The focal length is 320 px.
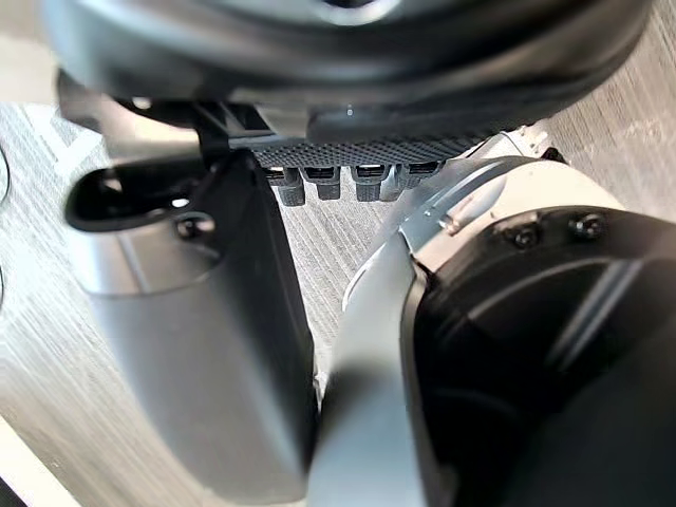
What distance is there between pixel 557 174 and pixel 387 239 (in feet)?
0.23

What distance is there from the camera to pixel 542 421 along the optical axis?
0.198 ft

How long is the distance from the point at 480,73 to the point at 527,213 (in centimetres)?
5.3

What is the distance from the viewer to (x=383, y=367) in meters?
0.07

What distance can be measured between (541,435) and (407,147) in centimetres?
7.1

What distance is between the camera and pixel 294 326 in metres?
0.06

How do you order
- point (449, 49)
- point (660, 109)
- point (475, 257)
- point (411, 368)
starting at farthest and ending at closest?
point (660, 109)
point (475, 257)
point (411, 368)
point (449, 49)

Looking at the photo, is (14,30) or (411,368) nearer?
(411,368)

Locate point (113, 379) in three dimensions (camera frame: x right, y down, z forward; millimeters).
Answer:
(-730, 391, 1023)

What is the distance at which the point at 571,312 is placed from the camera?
0.07m

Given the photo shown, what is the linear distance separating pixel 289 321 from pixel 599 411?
0.06 meters

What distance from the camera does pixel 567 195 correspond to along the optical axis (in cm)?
11.8

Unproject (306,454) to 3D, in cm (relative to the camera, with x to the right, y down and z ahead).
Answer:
(-0.7, 3.9, 6.4)

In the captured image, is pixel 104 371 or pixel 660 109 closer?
pixel 660 109

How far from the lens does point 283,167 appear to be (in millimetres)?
100

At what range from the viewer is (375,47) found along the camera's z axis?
42 mm

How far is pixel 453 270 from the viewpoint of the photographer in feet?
0.28

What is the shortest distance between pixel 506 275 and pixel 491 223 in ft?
0.07

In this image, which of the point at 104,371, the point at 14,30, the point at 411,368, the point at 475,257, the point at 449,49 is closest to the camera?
the point at 449,49

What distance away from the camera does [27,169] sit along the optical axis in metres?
0.84

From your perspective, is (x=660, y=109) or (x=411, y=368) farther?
(x=660, y=109)

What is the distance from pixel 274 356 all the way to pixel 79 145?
39.53 inches

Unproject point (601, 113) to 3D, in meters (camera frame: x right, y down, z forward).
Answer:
(0.443, -0.246, 0.548)
